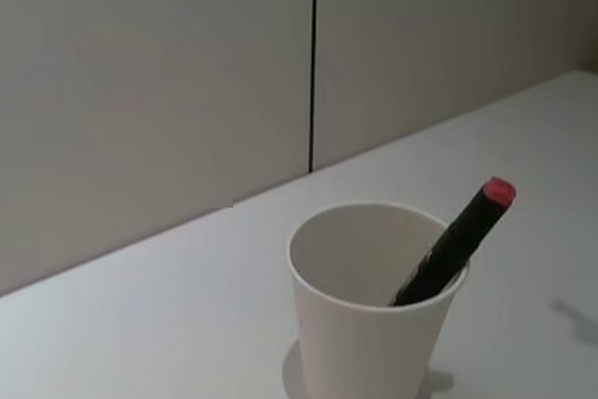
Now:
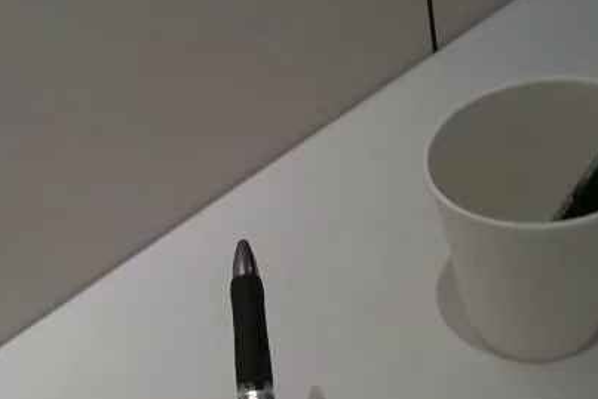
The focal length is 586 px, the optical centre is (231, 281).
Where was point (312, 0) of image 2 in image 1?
[214, 112]
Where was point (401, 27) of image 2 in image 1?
[284, 150]
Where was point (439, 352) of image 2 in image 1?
out of view
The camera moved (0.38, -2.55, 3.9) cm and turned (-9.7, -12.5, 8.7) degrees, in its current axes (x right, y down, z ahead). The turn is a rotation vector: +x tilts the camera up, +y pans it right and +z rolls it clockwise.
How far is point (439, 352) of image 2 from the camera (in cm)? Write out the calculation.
In image 1: out of view, so can't triangulate
Estimated depth ≈ 31.3 cm
